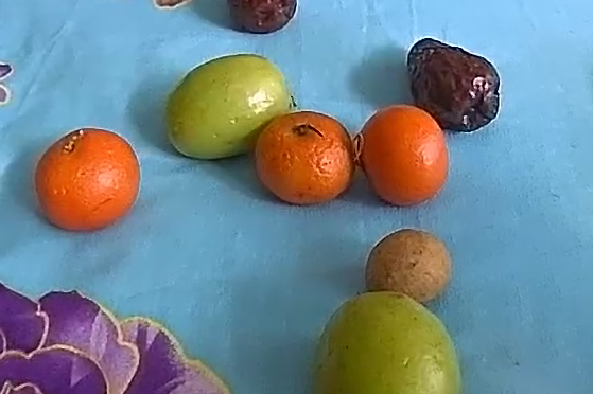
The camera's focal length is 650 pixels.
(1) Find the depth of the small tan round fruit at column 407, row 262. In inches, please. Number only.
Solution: 7.4
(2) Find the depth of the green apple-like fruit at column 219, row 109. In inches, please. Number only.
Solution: 9.5
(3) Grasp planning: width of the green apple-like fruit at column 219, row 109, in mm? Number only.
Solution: 50
